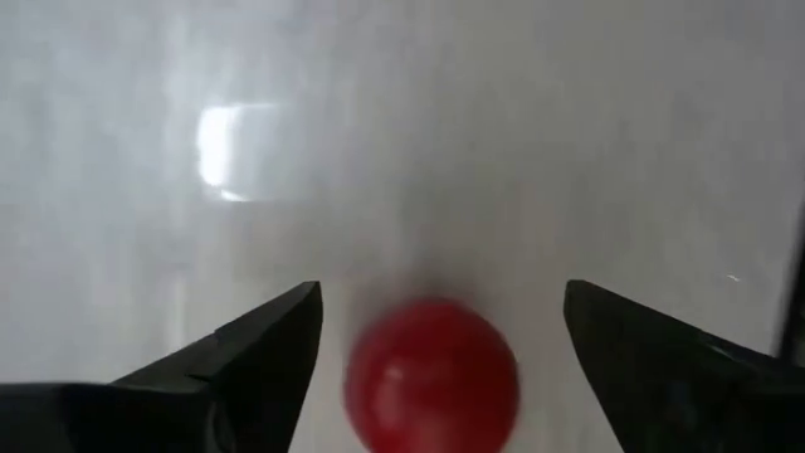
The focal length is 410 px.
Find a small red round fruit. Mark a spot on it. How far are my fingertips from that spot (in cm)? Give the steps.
Where the fingertips would meet: pixel (444, 301), depth ~ 11.0 cm
Small red round fruit: pixel (430, 376), depth ~ 14.8 cm
Forward = object depth - fingertip depth = 14.8 - 11.0 = 3.8 cm
Right of the fingertips ~ -0.1 cm
Down from the fingertips ~ 3.4 cm
Straight-line distance = sqrt(forward**2 + right**2 + down**2) = sqrt(3.8**2 + (-0.1)**2 + 3.4**2) = 5.1 cm
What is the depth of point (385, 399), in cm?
15.0
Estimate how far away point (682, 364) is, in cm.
6.6
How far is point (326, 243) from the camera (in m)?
0.19
